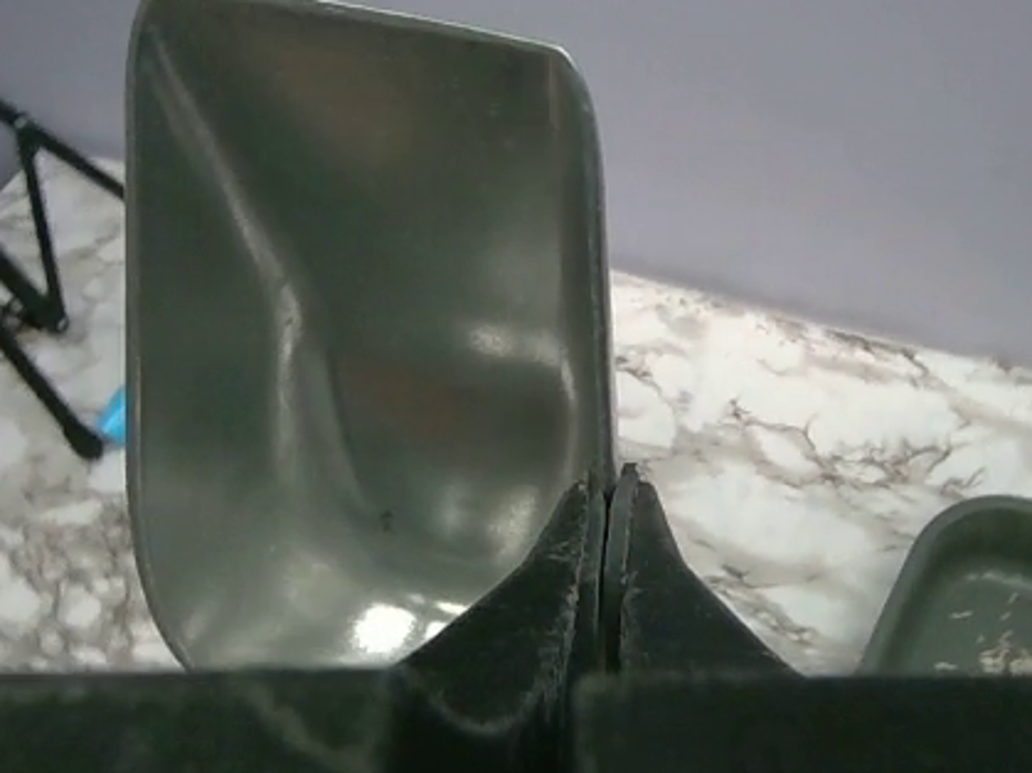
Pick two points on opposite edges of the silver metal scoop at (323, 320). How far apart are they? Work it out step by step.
Actual size ≈ 6.6 cm
Edges: (129, 323), (607, 318)
Size in the image = √((607 - 129)² + (323 - 318)²) = 478 px
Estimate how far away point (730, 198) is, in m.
0.642
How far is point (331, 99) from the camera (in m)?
0.122
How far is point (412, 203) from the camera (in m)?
0.136
